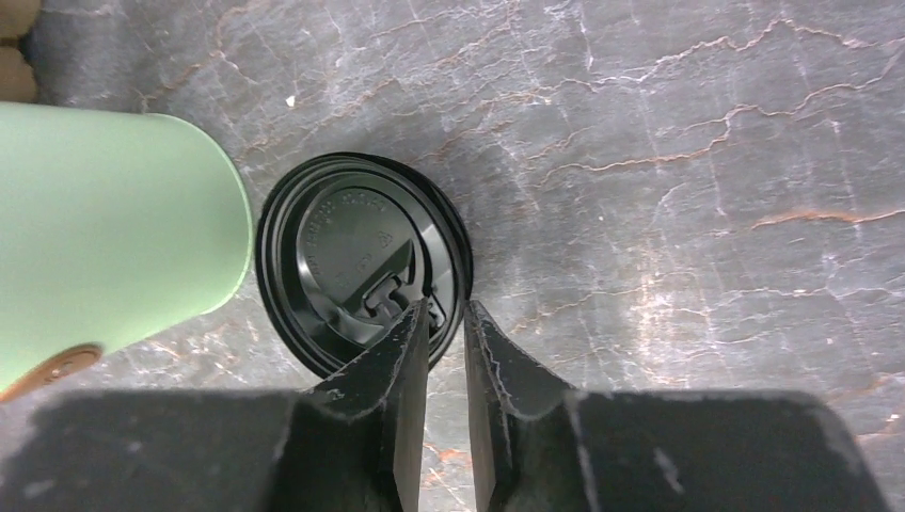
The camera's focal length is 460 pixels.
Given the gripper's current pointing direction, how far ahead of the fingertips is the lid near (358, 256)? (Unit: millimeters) ~38 mm
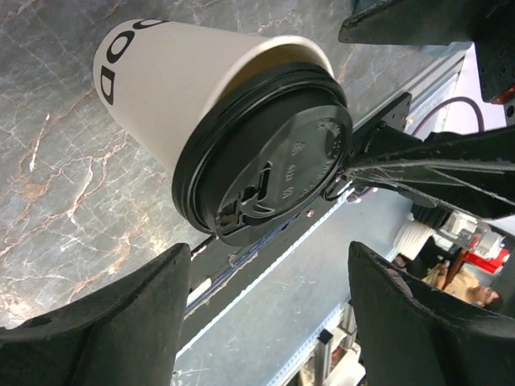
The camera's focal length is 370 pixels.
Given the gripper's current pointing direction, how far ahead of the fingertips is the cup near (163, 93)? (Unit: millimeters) ~48 mm
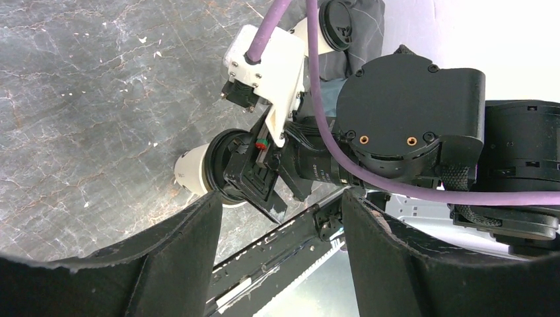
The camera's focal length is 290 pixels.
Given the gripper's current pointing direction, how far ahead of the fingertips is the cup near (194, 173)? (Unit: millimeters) ~127 mm
